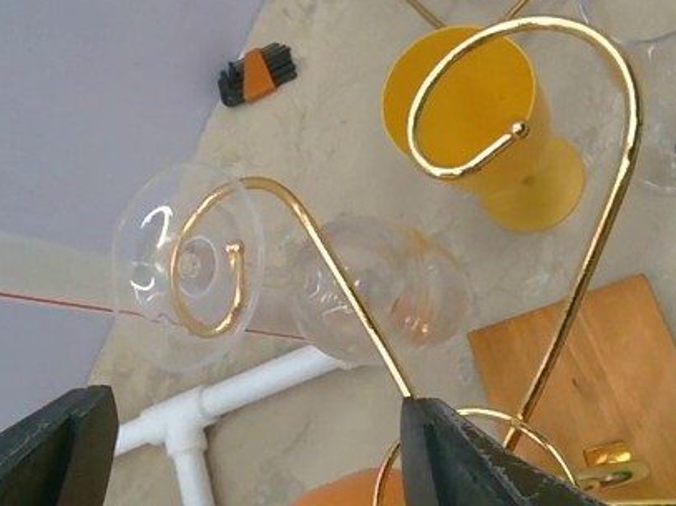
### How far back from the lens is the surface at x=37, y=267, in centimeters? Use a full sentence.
The z-distance from the camera to the surface at x=37, y=267 is 25.9 cm.

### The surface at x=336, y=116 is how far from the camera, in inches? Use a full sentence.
The estimated depth of the surface at x=336, y=116 from the camera is 23.9 in.

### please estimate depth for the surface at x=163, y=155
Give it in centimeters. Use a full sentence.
The distance from the camera to the surface at x=163, y=155 is 65.0 cm.

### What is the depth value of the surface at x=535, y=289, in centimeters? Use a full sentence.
Seen from the camera, the surface at x=535, y=289 lies at a depth of 50.7 cm.

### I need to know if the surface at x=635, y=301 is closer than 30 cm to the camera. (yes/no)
no

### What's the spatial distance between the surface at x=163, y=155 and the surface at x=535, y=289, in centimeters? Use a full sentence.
The surface at x=535, y=289 lies at a distance from the surface at x=163, y=155 of about 35.1 cm.

